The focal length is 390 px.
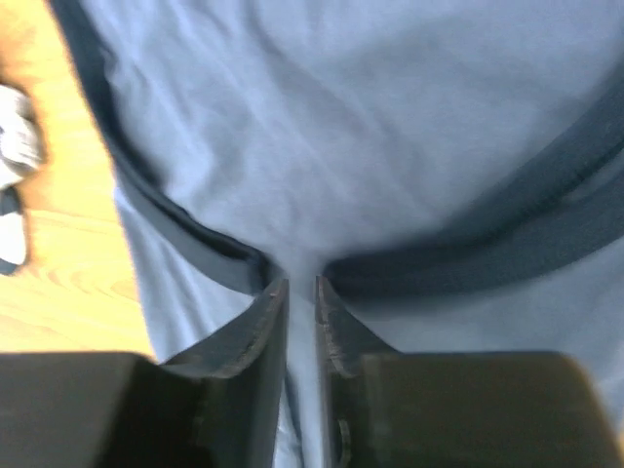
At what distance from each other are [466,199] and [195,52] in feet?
0.465

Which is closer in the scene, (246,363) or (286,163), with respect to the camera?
(246,363)

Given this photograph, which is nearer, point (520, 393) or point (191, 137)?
point (520, 393)

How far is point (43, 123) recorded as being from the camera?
26.6 centimetres

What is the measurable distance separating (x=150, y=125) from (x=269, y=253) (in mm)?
99

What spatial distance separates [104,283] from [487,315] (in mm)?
261

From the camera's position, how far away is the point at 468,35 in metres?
0.126

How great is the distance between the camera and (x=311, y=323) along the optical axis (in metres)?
0.194

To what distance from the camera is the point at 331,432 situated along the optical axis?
61mm

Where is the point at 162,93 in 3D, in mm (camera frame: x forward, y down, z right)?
(201, -76, -80)

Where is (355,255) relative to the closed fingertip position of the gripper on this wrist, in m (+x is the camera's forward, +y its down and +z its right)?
(0.022, -0.011, 0.024)

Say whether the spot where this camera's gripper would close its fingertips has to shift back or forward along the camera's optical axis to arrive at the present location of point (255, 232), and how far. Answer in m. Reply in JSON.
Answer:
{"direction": "forward", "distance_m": 0.046}

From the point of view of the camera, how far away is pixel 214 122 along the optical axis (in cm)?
19.0

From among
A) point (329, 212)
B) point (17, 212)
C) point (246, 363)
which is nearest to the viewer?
point (246, 363)

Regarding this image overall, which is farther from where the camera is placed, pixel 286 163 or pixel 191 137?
pixel 191 137

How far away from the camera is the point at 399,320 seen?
6.67 inches

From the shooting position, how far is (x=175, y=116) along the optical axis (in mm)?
202

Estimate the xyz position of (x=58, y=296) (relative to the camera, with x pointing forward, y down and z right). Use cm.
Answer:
(33.1, 5.2, -22.2)

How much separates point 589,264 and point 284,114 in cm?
12.9

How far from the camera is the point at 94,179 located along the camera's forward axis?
0.255m

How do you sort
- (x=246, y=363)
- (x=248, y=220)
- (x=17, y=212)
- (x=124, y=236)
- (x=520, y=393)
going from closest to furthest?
(x=520, y=393)
(x=246, y=363)
(x=248, y=220)
(x=124, y=236)
(x=17, y=212)

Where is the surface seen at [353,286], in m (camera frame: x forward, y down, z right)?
(0.174, 0.022, 0.018)

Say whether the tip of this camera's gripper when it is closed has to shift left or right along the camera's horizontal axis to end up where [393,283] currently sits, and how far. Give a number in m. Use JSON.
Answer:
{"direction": "right", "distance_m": 0.039}

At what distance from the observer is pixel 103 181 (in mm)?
249

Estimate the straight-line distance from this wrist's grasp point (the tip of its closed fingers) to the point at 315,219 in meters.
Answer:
0.038

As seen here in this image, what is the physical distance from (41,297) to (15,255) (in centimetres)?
4.7

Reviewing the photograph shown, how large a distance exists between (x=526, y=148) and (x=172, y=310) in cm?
21.9
